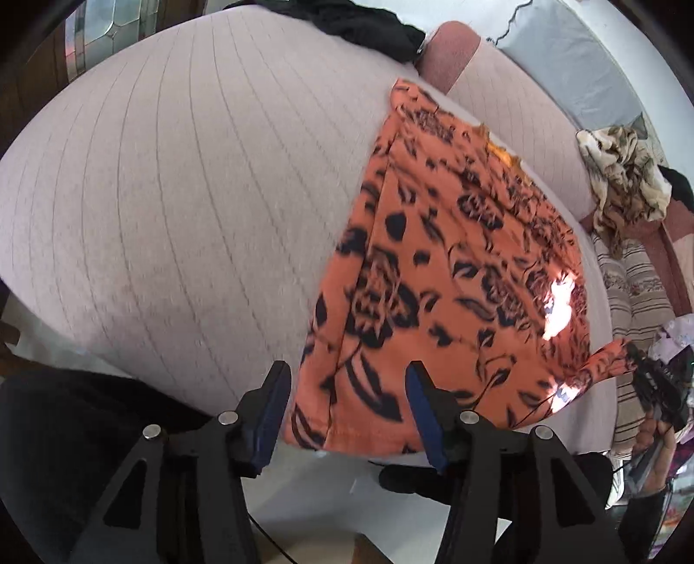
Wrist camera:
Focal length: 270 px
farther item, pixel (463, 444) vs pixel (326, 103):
pixel (326, 103)
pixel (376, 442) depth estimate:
14.2 cm
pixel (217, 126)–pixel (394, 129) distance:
18.0 cm
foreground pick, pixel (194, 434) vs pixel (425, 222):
pixel (194, 434)
